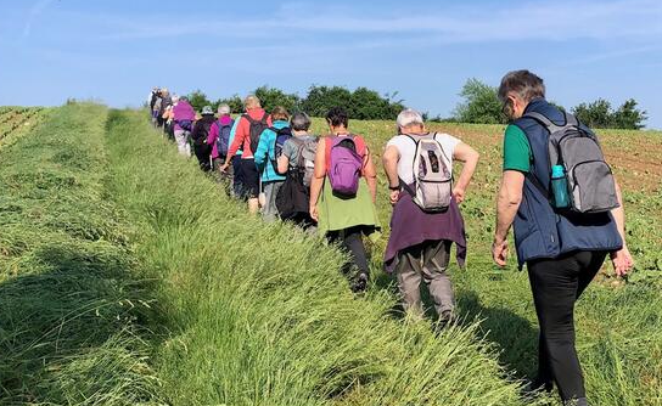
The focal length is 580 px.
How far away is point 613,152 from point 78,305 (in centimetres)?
2665

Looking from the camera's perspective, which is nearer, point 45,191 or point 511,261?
point 45,191

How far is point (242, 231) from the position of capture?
19.5ft

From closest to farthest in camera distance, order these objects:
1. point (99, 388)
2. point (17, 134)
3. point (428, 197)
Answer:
point (99, 388), point (428, 197), point (17, 134)

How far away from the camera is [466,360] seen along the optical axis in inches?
128

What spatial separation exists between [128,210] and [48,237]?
7.48 ft

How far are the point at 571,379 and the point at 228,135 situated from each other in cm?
804

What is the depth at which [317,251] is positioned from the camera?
5.31 m

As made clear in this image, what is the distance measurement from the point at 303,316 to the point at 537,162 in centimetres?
175

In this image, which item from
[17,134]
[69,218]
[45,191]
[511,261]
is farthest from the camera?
[17,134]

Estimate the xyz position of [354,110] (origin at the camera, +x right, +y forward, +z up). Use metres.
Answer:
(2.94, 71.66, 11.51)

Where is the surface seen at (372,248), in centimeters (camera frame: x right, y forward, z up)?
(55, 751, -59)

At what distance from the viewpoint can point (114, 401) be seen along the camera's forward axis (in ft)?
8.57

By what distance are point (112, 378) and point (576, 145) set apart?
264 cm

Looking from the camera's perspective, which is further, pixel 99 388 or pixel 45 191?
pixel 45 191

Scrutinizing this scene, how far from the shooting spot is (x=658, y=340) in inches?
167

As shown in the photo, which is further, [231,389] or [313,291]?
[313,291]

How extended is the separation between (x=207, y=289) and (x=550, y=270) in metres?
2.30

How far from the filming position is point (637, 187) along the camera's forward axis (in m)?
16.9

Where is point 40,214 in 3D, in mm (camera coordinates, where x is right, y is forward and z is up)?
(-2632, 5261, -105)

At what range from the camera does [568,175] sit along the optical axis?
3.04 metres

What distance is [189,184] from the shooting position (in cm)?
847

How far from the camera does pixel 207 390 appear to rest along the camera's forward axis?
2810 mm
